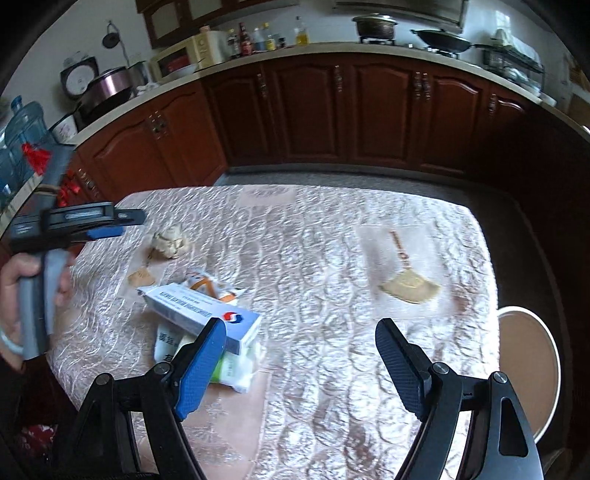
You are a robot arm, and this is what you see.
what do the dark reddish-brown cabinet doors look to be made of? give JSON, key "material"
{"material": "wood"}
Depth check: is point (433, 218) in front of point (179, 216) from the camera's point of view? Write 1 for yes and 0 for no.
1
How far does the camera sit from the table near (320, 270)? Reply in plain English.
Depth: 261 millimetres.
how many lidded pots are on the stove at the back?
just one
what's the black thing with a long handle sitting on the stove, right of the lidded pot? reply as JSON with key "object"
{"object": "frying pan"}
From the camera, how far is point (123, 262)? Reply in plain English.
I'd estimate 330 millimetres.
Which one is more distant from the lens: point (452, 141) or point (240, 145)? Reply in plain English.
Point (240, 145) is further away.
